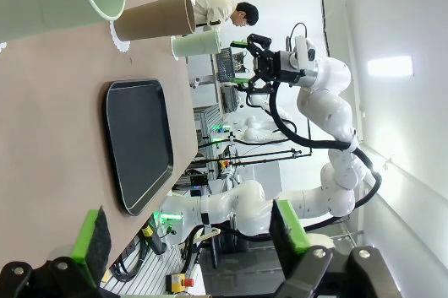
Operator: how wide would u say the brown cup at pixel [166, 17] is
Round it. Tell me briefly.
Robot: Probably around 7 centimetres.
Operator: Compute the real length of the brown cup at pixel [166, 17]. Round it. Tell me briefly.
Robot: Somewhere around 17 centimetres.
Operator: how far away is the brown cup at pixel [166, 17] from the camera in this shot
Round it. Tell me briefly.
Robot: Somewhere near 60 centimetres.
